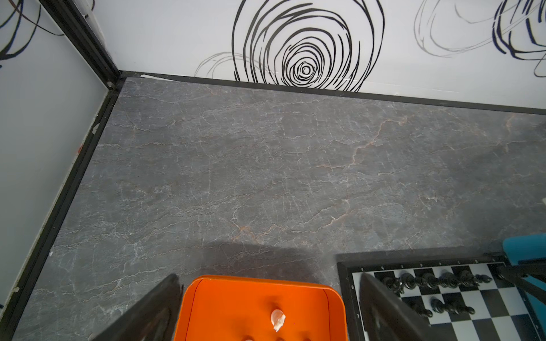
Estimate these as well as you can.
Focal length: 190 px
The surface at (383, 122) lies at roughly 425 millimeters from the camera.
Along the camera's viewing axis, the orange tray at (336, 298) is 233 millimeters out.
Between the surface at (483, 232) and the surface at (337, 318), the one that comes first in depth is the surface at (337, 318).
The picture puts the surface at (187, 111) at a depth of 379 millimeters.
